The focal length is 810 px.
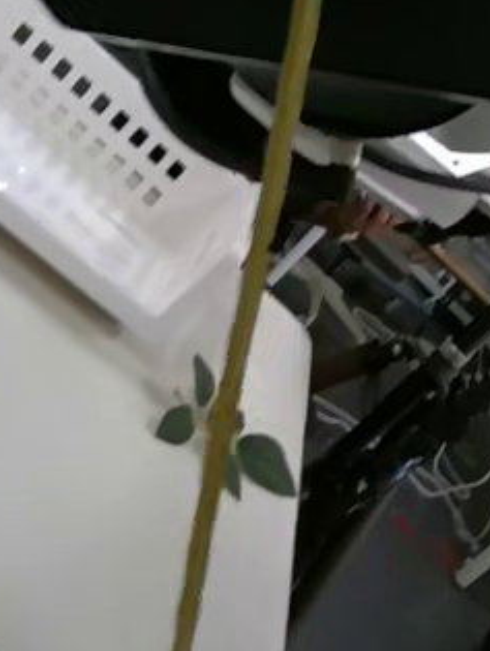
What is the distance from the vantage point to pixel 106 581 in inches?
18.10

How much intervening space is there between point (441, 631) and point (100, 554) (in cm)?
222.2

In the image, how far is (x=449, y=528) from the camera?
3.06 meters

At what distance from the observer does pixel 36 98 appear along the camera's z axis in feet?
2.70

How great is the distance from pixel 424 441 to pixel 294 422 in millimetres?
304

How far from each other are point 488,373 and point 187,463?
1.678 feet

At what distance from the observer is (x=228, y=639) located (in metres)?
0.49

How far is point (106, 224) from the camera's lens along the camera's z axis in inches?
31.03

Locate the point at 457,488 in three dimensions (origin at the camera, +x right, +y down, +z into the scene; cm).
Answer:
(88.0, 67.3, 330.6)

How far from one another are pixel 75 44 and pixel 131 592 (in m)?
0.57

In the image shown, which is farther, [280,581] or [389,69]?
[280,581]

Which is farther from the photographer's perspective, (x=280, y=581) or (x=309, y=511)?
(x=309, y=511)

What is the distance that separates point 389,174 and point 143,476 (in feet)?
0.99

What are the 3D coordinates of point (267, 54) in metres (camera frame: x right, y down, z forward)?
(0.004, -0.044, 0.130)

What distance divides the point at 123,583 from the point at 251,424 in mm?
262

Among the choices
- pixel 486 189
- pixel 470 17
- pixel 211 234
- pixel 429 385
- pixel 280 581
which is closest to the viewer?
pixel 470 17

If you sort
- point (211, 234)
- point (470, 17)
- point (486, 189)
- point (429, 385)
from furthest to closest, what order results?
point (429, 385) > point (211, 234) > point (486, 189) > point (470, 17)

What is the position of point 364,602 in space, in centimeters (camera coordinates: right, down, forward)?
(33.6, 76.9, 226.2)

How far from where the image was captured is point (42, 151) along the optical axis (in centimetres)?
80.0

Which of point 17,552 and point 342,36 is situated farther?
point 17,552

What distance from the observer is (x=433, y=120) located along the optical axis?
0.19m

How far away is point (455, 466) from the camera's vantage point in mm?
3481

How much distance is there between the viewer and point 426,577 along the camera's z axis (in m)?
2.63
